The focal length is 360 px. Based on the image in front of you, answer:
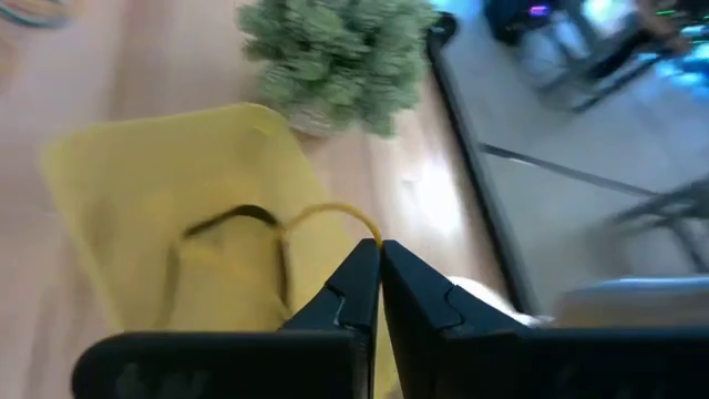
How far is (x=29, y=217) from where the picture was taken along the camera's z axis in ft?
0.650

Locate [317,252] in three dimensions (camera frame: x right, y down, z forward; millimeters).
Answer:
(-25, 39, 257)

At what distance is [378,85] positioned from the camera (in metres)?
0.247

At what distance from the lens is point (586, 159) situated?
2.834m

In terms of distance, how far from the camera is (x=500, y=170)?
2160 mm

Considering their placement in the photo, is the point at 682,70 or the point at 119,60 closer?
the point at 119,60

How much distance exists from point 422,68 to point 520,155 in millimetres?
2336

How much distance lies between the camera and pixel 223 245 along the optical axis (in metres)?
0.241

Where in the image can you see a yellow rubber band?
[322, 214]

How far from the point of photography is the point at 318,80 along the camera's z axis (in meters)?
0.238

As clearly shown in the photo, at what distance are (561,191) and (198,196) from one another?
261.7 cm

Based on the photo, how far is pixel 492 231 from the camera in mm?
392

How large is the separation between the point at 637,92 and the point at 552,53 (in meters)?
1.944

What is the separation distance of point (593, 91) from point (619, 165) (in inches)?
26.91

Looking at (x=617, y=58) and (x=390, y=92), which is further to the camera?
(x=617, y=58)

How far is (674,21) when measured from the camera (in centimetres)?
250.5

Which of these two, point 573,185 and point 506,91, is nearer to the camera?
point 573,185

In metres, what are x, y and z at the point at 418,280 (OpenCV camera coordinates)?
(0.014, 0.018, 0.078)
